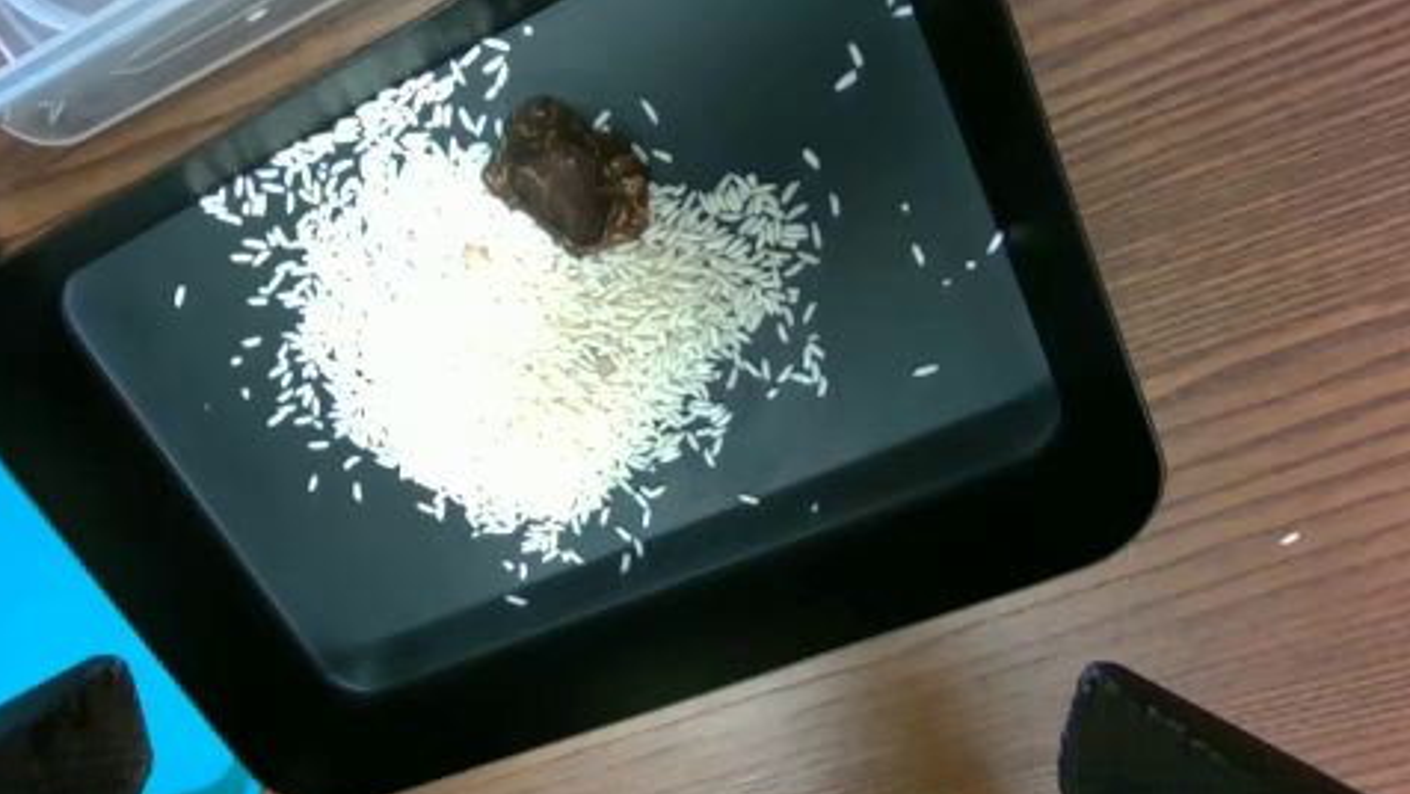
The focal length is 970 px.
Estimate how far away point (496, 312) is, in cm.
26.7
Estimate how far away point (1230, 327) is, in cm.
25.3
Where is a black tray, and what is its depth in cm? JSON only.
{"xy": [342, 641], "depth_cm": 32.1}
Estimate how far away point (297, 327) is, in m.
0.277
